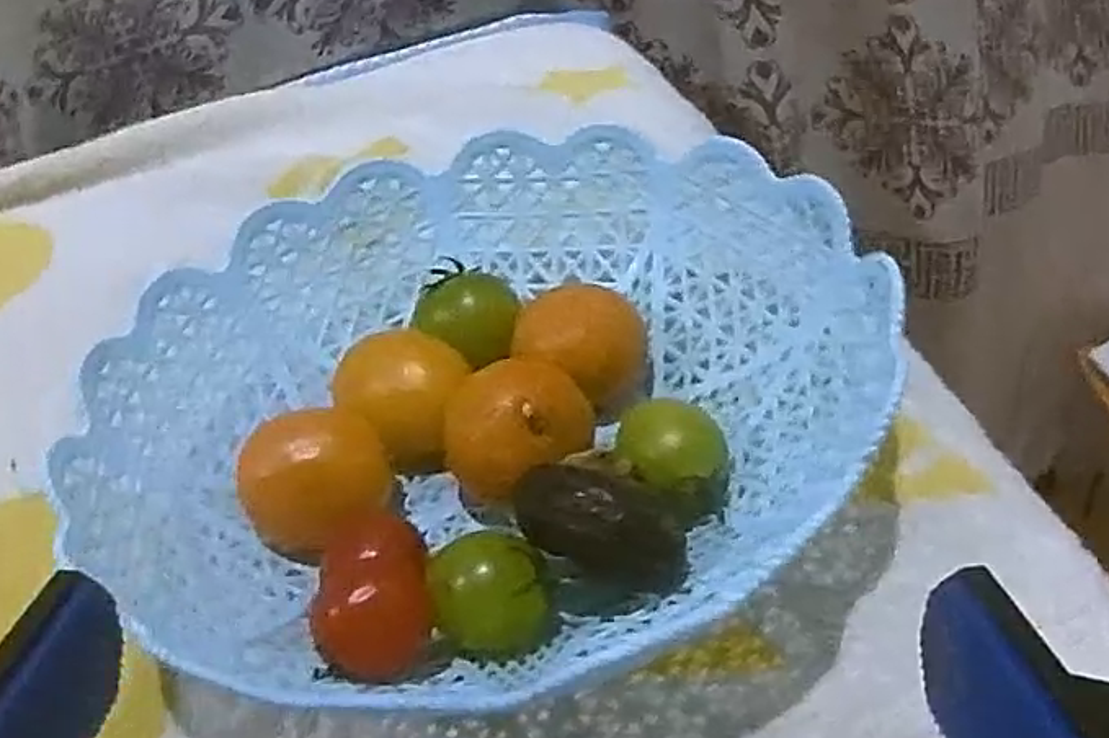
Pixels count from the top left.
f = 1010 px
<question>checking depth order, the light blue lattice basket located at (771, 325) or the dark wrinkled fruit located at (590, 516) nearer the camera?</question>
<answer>dark wrinkled fruit</answer>
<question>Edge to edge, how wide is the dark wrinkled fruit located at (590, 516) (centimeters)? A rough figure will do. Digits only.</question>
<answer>2</answer>
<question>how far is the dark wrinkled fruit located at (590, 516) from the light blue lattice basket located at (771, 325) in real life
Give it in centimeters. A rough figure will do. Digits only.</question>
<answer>9</answer>
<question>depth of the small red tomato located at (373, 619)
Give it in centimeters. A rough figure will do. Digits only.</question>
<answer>20</answer>
